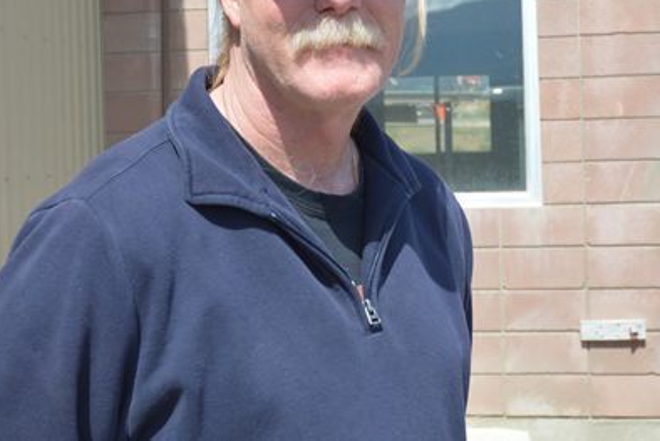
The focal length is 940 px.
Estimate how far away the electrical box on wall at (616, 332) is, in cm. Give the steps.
Edge pixels: (579, 331), (646, 329)
Actual size ≈ 40.9 cm
Size in the image = √((646 - 579)² + (331 - 329)²) = 67 px
Distance = focal length × actual size / size in the image = 940 × 40.9 / 67 = 573.8 cm
